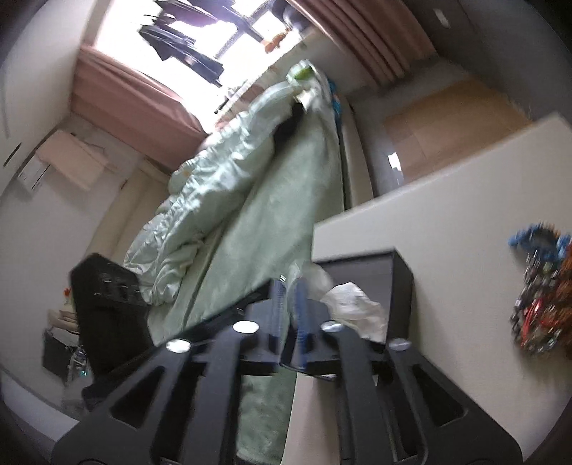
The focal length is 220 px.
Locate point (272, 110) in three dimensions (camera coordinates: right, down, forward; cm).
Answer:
(-5.0, -40.0, 66.6)

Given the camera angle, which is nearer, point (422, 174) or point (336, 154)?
point (336, 154)

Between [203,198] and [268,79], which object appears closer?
[203,198]

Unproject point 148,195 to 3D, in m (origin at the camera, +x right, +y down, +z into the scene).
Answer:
(-1.557, -0.381, 2.109)

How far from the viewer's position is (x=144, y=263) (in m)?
1.138

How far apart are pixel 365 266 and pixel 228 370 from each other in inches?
6.76

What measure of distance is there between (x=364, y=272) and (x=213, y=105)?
266.9 centimetres

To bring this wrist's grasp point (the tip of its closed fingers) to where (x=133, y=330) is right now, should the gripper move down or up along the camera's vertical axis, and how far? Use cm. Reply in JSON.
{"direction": "down", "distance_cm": 4.1}

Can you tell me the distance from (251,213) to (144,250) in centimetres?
98.3

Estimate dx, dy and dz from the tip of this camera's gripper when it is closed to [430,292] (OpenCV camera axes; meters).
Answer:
(0.140, 0.025, 0.048)

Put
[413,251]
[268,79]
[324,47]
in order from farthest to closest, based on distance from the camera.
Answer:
[268,79]
[324,47]
[413,251]

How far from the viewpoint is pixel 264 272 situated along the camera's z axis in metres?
0.401

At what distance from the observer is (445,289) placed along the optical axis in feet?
0.542

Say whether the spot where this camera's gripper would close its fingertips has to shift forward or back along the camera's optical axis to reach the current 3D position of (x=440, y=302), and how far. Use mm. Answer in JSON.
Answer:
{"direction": "forward", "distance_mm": 34}

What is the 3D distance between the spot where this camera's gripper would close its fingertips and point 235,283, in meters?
0.352

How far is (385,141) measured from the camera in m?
1.010

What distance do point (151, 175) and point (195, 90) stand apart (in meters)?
1.131

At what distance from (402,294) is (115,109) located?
252.5cm

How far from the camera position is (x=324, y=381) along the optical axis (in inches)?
8.04

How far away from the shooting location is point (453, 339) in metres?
0.134

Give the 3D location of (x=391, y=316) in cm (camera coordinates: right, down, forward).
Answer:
(8.1, 6.7, 14.7)

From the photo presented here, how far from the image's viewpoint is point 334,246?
30.8 centimetres

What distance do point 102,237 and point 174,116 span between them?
4.706 feet

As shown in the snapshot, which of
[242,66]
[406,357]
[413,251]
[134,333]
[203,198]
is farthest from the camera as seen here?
[242,66]

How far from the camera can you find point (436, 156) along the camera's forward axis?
0.725 metres

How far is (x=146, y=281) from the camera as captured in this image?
3.566ft
